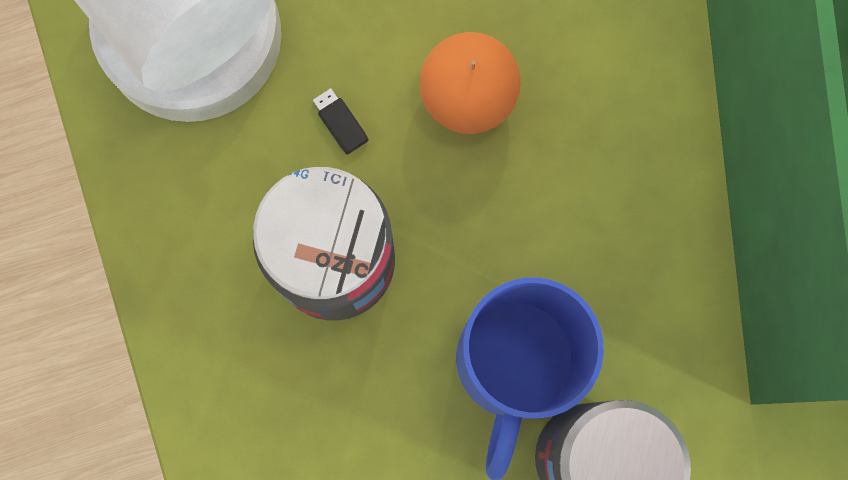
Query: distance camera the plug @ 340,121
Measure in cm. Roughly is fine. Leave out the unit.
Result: 67
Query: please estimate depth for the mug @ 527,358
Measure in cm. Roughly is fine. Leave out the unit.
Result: 65
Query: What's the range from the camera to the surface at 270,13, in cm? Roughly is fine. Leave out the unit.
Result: 66
